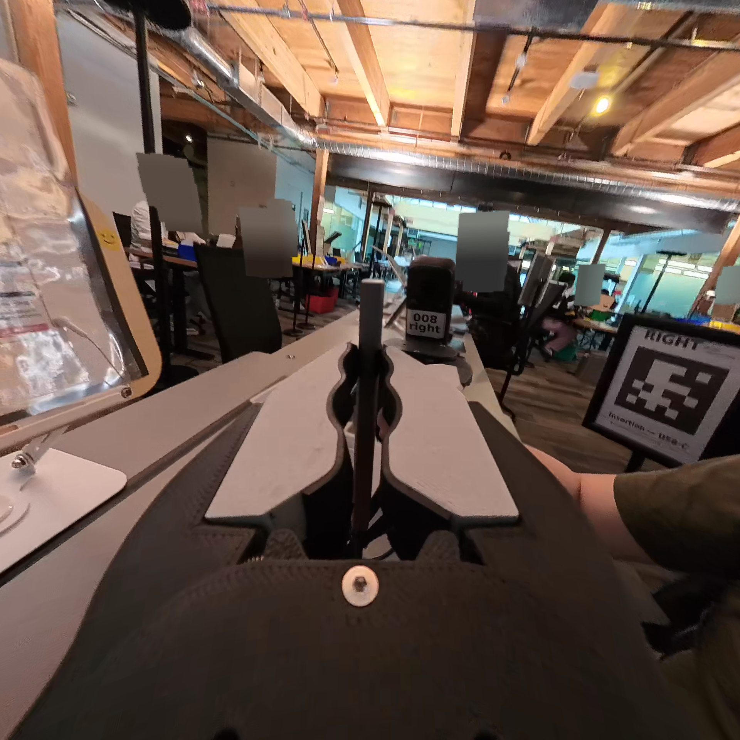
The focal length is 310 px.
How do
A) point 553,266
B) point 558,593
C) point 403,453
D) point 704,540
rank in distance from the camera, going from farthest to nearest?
point 553,266
point 704,540
point 403,453
point 558,593

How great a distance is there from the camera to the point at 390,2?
123.58 inches

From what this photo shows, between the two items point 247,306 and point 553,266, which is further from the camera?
point 553,266

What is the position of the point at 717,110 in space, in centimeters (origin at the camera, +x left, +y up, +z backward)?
(-425.7, 317.9, -380.8)

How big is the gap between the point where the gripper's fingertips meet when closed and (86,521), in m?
0.415

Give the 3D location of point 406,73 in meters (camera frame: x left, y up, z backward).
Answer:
(-0.510, 4.110, -4.303)

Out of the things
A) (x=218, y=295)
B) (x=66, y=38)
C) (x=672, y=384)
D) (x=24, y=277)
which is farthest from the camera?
(x=66, y=38)

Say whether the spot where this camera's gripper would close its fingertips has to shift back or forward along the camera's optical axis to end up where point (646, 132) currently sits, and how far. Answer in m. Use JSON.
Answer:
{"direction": "forward", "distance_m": 3.775}

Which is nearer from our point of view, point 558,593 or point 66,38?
point 558,593

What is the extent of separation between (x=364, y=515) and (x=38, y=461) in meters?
0.501

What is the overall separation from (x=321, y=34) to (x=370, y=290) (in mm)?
5663

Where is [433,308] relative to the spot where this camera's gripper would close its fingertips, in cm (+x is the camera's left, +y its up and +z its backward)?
(-6.3, 5.1, -15.8)

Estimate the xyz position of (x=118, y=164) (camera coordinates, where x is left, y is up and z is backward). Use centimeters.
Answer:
(340.8, 278.6, -421.4)

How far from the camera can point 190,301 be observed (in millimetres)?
2952

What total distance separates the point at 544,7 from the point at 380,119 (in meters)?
3.682

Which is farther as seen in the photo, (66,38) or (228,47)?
(228,47)

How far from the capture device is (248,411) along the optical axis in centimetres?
9.2

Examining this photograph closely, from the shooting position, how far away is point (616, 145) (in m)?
4.558

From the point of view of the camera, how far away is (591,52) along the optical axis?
9.512ft

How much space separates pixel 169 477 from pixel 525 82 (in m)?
5.778

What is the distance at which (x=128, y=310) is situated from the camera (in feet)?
1.239

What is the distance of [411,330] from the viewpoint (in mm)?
326

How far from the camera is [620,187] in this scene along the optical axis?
15.759 feet

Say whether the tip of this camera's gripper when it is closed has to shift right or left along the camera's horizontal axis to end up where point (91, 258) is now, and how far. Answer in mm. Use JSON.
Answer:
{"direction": "left", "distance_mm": 306}

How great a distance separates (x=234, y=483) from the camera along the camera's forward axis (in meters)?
0.071

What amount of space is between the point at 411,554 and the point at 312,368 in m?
0.302

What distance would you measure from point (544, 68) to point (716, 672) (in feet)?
17.956
